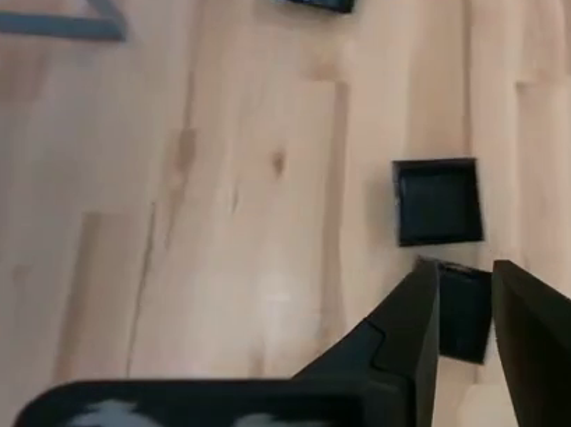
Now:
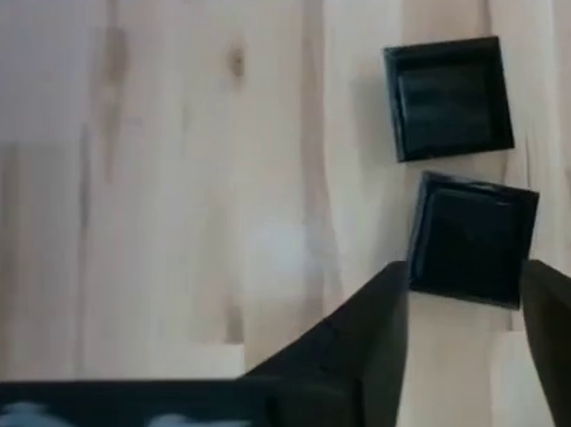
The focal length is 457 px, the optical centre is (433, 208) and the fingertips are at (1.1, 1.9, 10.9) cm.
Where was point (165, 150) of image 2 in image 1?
[215, 225]
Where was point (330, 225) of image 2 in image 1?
[339, 292]
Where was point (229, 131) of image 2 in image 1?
[267, 214]
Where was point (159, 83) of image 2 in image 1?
[217, 174]
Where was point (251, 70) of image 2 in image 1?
[288, 169]
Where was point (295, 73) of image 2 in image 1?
[322, 173]
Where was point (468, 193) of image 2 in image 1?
[449, 272]
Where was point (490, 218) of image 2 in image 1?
[466, 292]
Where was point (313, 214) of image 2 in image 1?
[327, 282]
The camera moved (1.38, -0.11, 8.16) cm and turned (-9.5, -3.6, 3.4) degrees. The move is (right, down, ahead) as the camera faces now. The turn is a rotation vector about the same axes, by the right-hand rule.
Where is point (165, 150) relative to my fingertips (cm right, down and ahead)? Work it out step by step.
Match in image 1: (215, 225)
Lens distortion: small
Corrected for the turn = (215, 225) rotated by (9.5, 3.6, -3.4) degrees = (247, 161)
Parallax in x = 247 − 165 = 82 px
Pixels from centre = 247 − 433 = -186 px
Depth = (focal length × move right − pixels from centre × move ahead) / parallax = (457 × 1.38 − (-186) × 8.16) / 82 = (630.66 − (-1517.76)) / 82 = 2148.42 / 82 = 26.2 cm
Right of the camera ≈ -15.5 cm
Down from the camera ≈ -3.4 cm
From the fingertips = (right, down, depth) − fingertips = (-15.5, -3.4, 26.2) − (1.1, 1.9, 10.9) = (-16.6, -5.3, 15.3) cm
Would closing now pinch that exact spot? no
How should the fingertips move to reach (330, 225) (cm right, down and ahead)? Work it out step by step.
Match in image 1: (339, 292)
Lens distortion: small
Corrected for the turn = (339, 292) rotated by (9.5, 3.6, -3.4) degrees = (373, 219)
Parallax in x = 373 − 330 = 43 px
Pixels from centre = 373 − 433 = -60 px
Depth = (focal length × move right − pixels from centre × move ahead) / parallax = (457 × 1.38 − (-60) × 8.16) / 43 = (630.66 − (-489.6)) / 43 = 1120.26 / 43 = 26.1 cm
Right of the camera = (x − centre x) × depth / focal length = (330 − 433) × 26.1 / 457 = -5.9 cm
Down from the camera = (y − centre y) × depth / focal length = (225 − 208) × 26.1 / 457 = 1.0 cm
From the fingertips = (right, down, depth) − fingertips = (-5.9, 1.0, 26.1) − (1.1, 1.9, 10.9) = (-7.0, -0.9, 15.2) cm
Would closing now pinch that exact spot? no
